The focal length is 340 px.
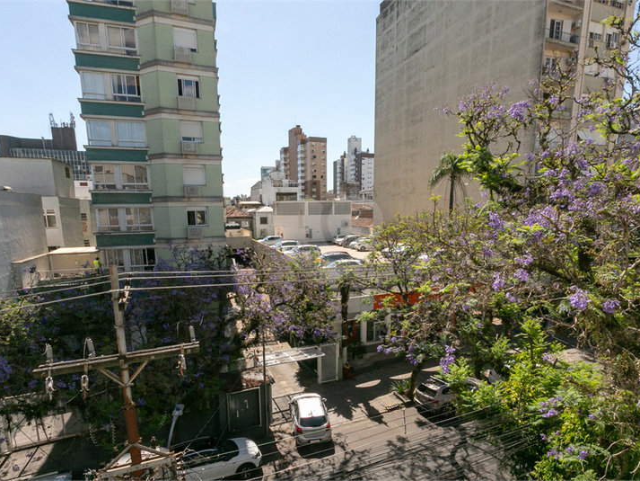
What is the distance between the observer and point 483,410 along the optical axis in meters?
8.54

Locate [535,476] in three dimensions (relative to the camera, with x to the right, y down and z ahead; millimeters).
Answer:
(4456, 4881, 6844)

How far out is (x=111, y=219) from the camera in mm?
16622

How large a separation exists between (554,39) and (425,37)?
38.0 feet

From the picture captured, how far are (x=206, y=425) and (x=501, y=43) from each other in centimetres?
2689

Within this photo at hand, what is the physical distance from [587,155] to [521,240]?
317cm

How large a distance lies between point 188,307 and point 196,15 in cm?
1375

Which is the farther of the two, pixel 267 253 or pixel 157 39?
pixel 267 253

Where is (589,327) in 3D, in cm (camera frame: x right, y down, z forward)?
(504, 163, 617)

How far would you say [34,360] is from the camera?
9.61 m

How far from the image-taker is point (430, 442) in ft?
34.8

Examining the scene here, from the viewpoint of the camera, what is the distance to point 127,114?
16.1 m

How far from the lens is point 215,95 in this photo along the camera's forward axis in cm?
1668

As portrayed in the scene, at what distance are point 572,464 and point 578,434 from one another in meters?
0.60

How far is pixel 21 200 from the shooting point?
56.3 feet

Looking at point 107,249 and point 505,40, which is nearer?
point 107,249

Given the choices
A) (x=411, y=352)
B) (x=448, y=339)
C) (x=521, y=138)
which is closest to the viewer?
(x=448, y=339)

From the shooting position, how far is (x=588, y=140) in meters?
8.27

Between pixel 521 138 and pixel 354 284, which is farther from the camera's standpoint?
pixel 521 138

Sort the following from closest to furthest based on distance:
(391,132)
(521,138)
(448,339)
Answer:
(448,339)
(521,138)
(391,132)

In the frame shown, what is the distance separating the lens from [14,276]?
15.4 meters

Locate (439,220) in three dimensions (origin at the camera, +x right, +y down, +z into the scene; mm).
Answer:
(5002, -812, 13948)

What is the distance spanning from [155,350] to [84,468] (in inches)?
286
